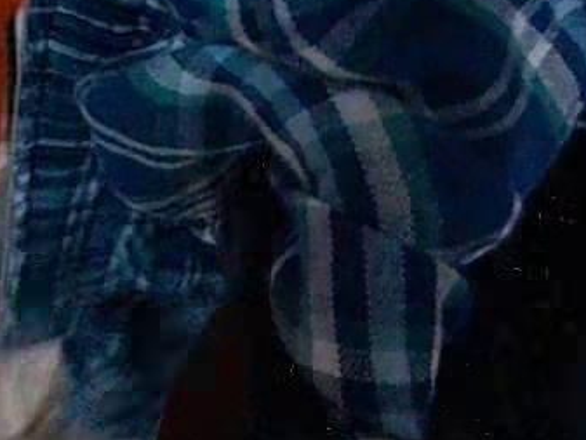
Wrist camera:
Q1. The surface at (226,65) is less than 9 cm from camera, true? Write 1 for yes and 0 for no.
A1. 1

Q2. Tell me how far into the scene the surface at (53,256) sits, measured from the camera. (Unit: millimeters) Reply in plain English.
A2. In this image, the depth of the surface at (53,256) is roughly 136 mm.

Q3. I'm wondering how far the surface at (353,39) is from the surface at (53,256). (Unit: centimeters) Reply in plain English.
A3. Measured in 3D, the distance from the surface at (53,256) to the surface at (353,39) is 9.4 cm.

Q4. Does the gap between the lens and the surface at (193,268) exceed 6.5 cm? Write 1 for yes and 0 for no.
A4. 1

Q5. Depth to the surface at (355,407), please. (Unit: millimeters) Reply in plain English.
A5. In this image, the depth of the surface at (355,407) is roughly 60 mm.

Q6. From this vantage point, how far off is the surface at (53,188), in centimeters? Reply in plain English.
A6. Looking through the camera, the surface at (53,188) is about 12.9 cm away.

